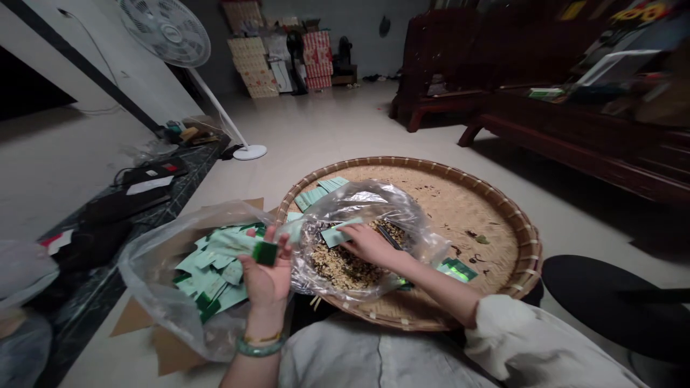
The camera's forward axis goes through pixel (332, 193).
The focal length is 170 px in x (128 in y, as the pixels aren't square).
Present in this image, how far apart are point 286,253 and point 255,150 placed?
1.799 m

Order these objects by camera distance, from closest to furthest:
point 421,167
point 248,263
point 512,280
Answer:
point 248,263
point 512,280
point 421,167

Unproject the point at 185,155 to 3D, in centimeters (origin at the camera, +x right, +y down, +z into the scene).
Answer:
(-146.8, -50.1, 167.4)

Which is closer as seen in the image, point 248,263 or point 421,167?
point 248,263

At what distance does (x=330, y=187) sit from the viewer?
2.130ft

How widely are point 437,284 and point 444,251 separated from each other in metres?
0.097

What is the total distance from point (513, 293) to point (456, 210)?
0.291 m

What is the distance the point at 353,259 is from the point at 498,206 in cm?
47.3

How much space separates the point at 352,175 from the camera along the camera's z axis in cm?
73.1

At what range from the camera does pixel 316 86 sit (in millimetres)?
3927

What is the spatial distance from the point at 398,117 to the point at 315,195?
2137mm

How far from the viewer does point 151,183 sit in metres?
1.271

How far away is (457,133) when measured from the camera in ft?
5.648

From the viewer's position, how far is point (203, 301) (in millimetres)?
431

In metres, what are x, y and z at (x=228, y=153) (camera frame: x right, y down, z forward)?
(-1.096, -0.561, 1.760)

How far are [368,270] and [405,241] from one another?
0.127 meters

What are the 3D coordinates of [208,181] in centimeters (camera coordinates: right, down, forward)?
(-111.8, -14.9, 151.3)

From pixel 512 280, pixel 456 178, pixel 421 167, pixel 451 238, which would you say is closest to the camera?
pixel 512 280

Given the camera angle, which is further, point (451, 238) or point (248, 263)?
point (451, 238)

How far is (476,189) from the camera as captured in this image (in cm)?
55.2

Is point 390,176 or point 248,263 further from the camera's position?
point 390,176

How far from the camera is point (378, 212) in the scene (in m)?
0.454

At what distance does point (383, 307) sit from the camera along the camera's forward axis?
35.0cm
